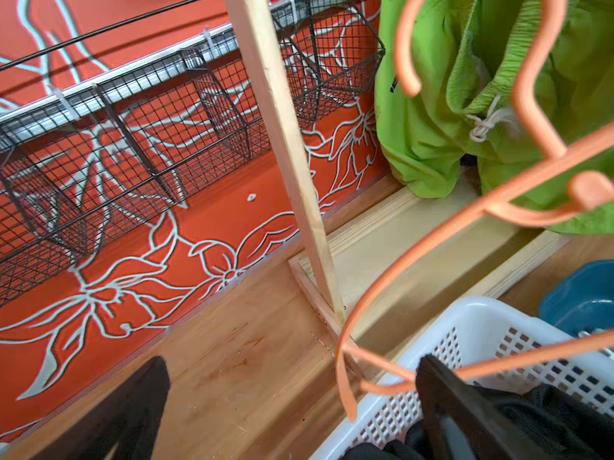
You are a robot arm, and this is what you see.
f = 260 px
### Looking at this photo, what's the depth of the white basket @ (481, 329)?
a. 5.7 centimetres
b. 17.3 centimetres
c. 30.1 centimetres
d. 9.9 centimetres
c.

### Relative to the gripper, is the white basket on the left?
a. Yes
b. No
b.

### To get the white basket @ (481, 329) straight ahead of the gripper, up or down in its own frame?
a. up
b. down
b.

